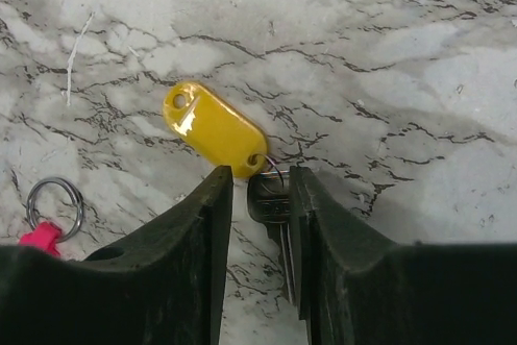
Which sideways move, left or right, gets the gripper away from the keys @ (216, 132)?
right

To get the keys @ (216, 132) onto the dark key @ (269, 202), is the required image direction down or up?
down

